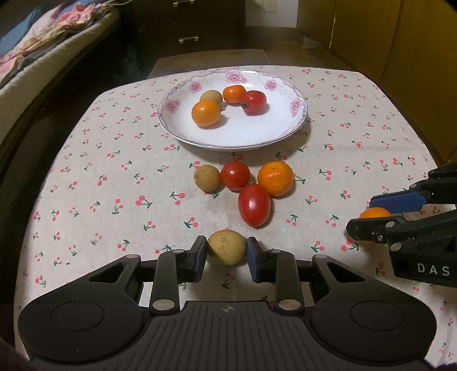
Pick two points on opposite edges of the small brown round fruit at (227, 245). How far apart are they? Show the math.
Real size ≈ 2.7 cm
Opposite edges: (227, 229), (227, 265)
Size in pixels = 265 - 229 = 36 px
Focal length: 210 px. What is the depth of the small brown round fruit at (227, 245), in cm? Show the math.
Distance from the camera = focal length × real size / size in pixels = 210 × 2.7 / 36 = 15.8 cm
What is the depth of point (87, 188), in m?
0.221
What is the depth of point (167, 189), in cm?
21.9
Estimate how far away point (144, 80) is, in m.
0.370
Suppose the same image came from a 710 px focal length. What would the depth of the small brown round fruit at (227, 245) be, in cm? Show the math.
Distance from the camera = focal length × real size / size in pixels = 710 × 2.7 / 36 = 53.3 cm
